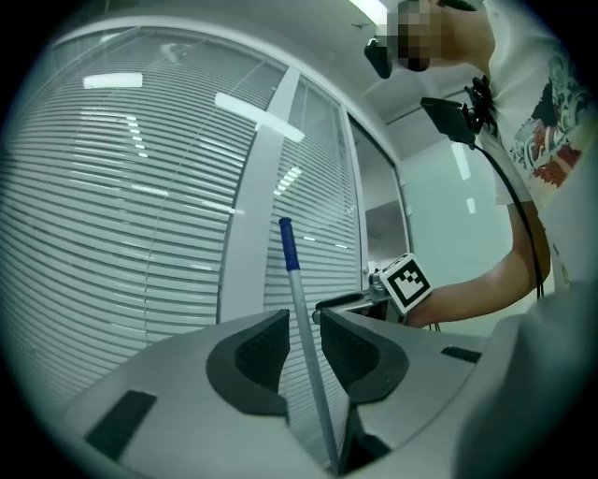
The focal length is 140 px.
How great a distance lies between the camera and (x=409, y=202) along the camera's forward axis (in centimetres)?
123.1

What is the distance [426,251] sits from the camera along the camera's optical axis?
104.6 cm

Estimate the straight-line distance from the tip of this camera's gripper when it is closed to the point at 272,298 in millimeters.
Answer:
244

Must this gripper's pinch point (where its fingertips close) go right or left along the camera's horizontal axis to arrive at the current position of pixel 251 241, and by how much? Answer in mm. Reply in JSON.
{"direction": "left", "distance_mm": 127}

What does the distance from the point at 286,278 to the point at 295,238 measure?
11.4cm

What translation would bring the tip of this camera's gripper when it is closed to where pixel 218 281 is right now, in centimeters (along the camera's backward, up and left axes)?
(-14.2, -3.2, 18.3)

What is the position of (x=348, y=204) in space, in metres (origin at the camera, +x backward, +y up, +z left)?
(-0.586, 0.150, -0.188)

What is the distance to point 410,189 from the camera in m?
1.228

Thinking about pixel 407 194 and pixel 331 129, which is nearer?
pixel 331 129

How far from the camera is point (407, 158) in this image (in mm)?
1259

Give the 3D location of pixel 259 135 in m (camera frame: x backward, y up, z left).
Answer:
(-0.370, 0.325, 0.142)

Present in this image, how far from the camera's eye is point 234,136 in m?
0.324

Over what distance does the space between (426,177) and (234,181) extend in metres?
1.667

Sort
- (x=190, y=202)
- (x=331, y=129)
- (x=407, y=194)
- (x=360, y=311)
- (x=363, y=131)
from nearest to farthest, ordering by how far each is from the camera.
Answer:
(x=360, y=311) → (x=190, y=202) → (x=331, y=129) → (x=363, y=131) → (x=407, y=194)

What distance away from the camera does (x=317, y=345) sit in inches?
14.40

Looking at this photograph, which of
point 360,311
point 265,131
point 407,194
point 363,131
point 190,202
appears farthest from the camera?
point 407,194

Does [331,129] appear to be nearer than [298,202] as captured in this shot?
No

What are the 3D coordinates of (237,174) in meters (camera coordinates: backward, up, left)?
(-0.315, 0.162, 0.168)

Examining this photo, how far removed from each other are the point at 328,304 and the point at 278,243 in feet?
0.623

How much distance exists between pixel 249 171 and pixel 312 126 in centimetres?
46.1

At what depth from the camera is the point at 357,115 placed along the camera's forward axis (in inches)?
38.45

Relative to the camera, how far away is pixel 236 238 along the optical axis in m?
0.288

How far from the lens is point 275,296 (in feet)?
1.070

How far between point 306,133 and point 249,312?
2.222ft

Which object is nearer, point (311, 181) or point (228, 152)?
point (228, 152)

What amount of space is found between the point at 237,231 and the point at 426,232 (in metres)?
1.494

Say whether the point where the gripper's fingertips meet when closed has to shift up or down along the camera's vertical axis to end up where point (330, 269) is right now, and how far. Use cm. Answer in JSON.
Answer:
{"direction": "down", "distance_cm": 4.8}
